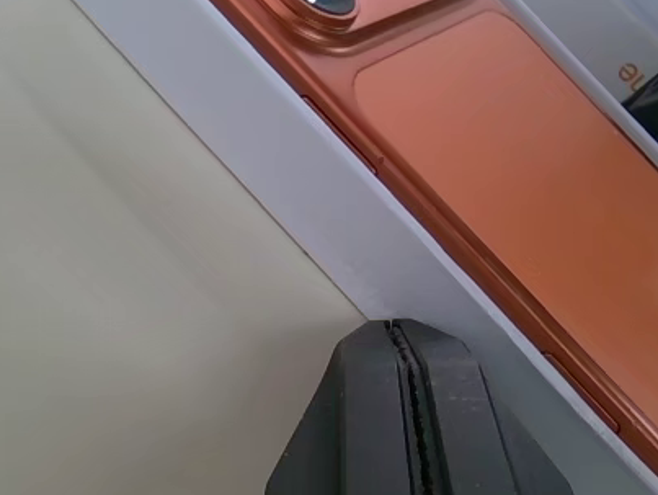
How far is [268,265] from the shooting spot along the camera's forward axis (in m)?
0.10

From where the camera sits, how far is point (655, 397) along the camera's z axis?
92 mm

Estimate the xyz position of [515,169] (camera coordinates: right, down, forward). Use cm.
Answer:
(3.1, -1.3, 10.9)

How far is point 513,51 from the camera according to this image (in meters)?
0.14

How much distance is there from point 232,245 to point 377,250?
24 mm

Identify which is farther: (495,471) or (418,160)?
(418,160)

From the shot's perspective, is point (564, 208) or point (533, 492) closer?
point (533, 492)

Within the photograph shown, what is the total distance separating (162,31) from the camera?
0.10 m

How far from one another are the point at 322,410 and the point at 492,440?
1.8 cm

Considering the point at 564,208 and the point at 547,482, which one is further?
the point at 564,208

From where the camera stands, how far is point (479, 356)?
89 millimetres

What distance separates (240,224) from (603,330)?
58 mm

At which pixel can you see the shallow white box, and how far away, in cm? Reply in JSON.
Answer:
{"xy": [301, 160], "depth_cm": 9.5}

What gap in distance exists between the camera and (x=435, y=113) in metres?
0.11

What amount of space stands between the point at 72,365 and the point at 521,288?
6.2cm

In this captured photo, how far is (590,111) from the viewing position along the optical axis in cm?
14.0

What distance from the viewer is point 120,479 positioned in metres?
0.08

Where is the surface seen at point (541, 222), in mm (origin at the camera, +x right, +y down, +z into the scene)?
(34, -4, 103)
